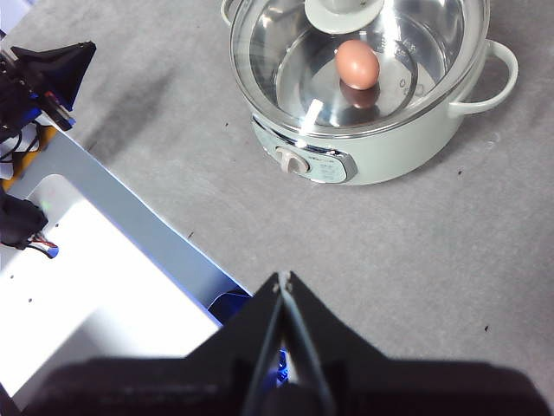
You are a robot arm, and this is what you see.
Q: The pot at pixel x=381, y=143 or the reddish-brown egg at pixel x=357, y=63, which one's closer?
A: pot
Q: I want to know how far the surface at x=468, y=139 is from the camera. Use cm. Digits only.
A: 45.1
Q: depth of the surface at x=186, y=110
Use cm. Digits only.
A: 56.0
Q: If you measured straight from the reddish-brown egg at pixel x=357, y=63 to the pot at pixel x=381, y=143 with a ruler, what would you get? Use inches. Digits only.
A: 4.8
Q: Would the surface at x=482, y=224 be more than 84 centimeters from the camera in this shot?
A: no
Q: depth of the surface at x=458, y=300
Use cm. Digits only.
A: 40.2
